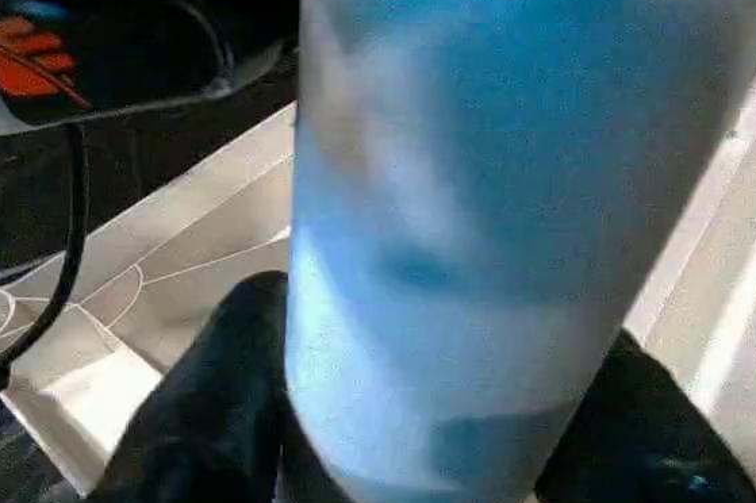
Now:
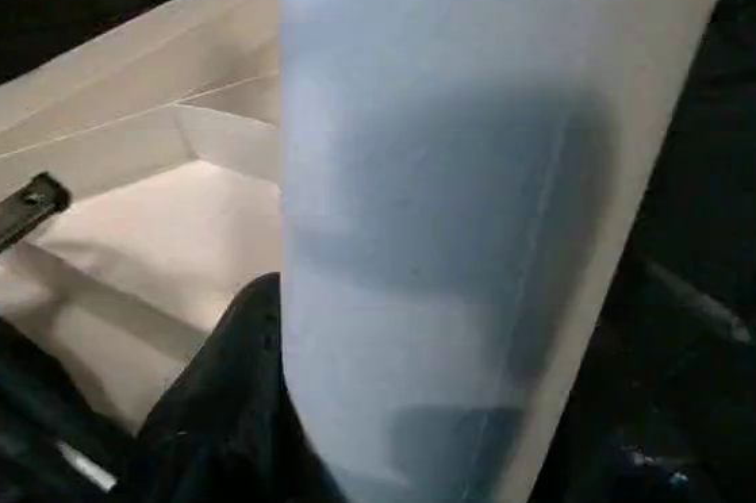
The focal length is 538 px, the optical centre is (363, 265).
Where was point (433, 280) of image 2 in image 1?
out of view
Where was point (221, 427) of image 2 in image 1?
on the gripper
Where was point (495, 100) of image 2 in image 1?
out of view
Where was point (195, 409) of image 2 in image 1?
on the gripper
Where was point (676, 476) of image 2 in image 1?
on the gripper
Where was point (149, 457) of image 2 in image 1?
on the gripper
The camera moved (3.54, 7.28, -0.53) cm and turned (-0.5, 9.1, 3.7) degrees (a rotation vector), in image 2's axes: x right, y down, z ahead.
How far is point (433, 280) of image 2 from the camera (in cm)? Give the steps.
In image 1: out of view, so can't triangulate
Depth ≈ 5.1 cm
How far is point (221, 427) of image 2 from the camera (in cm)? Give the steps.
In image 1: it moves with the camera, so can't triangulate
Depth ≈ 6.1 cm
